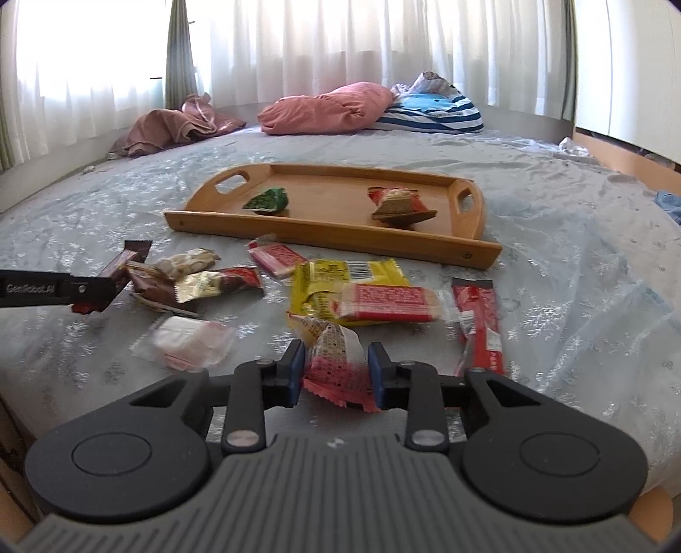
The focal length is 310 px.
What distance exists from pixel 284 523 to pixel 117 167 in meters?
1.295

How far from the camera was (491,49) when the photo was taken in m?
1.232

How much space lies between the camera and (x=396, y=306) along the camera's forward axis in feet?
0.646

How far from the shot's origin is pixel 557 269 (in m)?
0.252

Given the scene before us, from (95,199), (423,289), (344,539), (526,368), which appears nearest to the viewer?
(344,539)

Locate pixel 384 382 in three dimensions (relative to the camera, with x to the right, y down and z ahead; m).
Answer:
(0.015, 0.034, 0.091)

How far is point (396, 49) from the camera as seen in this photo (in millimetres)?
1381

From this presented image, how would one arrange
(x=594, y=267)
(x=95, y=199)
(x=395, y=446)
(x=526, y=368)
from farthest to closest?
(x=95, y=199), (x=594, y=267), (x=526, y=368), (x=395, y=446)

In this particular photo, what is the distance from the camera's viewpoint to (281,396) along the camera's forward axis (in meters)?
0.088

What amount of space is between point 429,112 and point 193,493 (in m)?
1.420

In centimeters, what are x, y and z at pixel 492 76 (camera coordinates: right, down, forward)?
(82.9, -103.4, 131.2)

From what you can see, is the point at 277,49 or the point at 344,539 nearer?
the point at 344,539

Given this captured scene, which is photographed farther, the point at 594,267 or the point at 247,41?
the point at 247,41

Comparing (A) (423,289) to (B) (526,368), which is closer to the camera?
(B) (526,368)

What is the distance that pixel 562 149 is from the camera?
1.027 m

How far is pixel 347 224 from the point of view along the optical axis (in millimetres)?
293

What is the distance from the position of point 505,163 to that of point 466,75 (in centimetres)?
104.7

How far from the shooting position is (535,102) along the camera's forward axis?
52.02 inches

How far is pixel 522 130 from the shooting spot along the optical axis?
56.09 inches

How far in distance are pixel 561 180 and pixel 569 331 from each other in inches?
24.39

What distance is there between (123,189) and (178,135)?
29.41 inches

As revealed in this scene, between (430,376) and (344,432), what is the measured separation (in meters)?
0.068

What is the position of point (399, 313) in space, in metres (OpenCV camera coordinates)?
(0.039, 0.026, 0.190)
